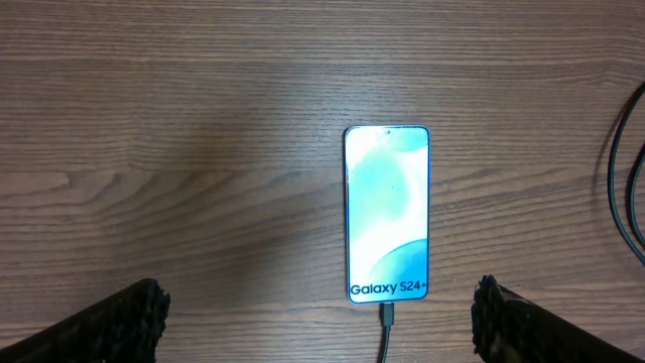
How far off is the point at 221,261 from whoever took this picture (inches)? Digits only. 11.2
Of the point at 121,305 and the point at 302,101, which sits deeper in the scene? point at 302,101
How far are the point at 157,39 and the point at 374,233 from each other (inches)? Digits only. 9.5
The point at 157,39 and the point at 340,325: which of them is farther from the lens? point at 340,325
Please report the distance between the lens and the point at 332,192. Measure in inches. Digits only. 11.5
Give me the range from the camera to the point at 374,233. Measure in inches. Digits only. 11.4
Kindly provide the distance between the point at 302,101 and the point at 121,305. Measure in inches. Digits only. 9.0
